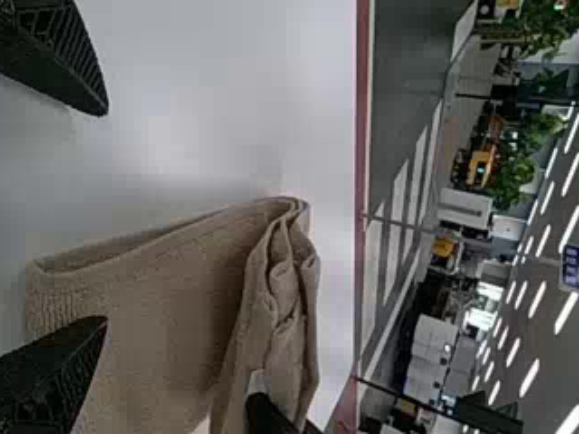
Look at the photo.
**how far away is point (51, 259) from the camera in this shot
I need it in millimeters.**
It's roughly 178 millimeters from the lens.

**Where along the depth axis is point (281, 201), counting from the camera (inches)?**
Looks like 12.4 inches.

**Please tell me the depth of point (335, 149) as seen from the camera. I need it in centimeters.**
Looks like 46.7 centimeters.

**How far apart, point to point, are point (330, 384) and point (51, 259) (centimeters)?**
Best guess: 64.0 centimeters.

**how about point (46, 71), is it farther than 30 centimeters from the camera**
no

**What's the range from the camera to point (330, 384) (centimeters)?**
Maybe 72.0 centimeters.

